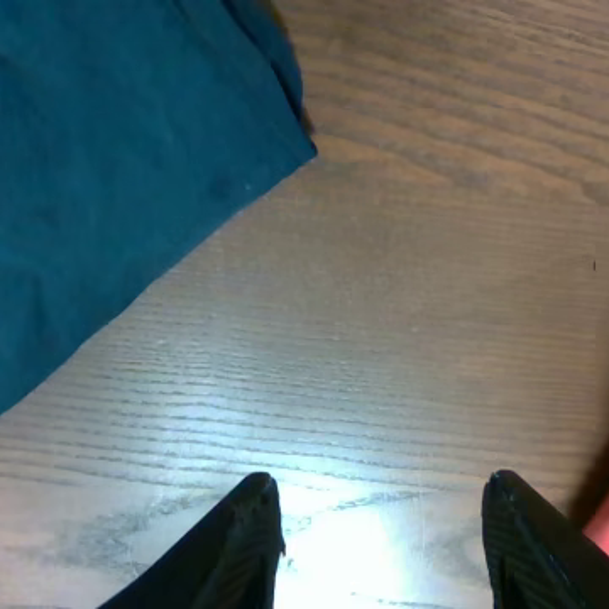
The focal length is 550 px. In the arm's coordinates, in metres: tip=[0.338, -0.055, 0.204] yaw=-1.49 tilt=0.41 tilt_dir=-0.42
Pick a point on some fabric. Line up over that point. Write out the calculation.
Fabric: pixel (65, 129)
Spot straight below the gripper: (302, 327)
Gap right in the image ≈ -0.094 m
Gap up in the image ≈ 0.087 m
Image right, in the arm's axes = (cos(yaw), sin(yaw)) = (cos(-1.49), sin(-1.49)) = (0.081, -0.997)
Image up, in the arm's axes = (-sin(yaw), cos(yaw)) = (0.997, 0.081)
Move = gap right × image right + gap up × image up = -0.094 × (0.081, -0.997) + 0.087 × (0.997, 0.081) = (0.079, 0.101) m
Target = tip + move = (0.338, -0.055) + (0.079, 0.101) = (0.417, 0.046) m
Length of the move = √(0.079² + 0.101²) = 0.128 m
Lined up before moving (within 0.02 m)? 0.128 ≥ 0.02, so no
